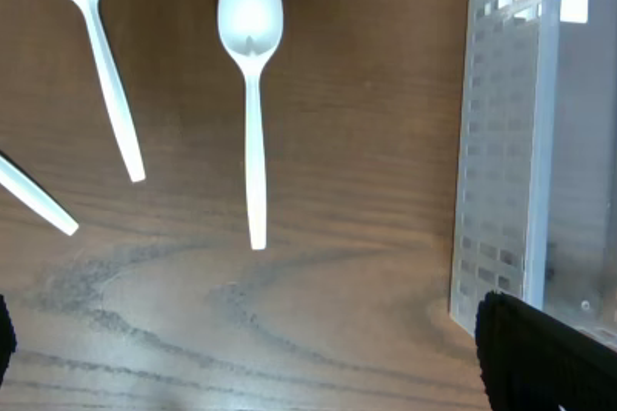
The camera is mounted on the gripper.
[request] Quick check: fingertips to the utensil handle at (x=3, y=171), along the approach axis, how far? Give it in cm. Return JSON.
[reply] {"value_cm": 17.4}
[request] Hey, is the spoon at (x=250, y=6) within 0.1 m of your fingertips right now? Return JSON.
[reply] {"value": false}
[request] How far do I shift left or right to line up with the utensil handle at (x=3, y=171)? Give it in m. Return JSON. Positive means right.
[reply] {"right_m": -0.131}
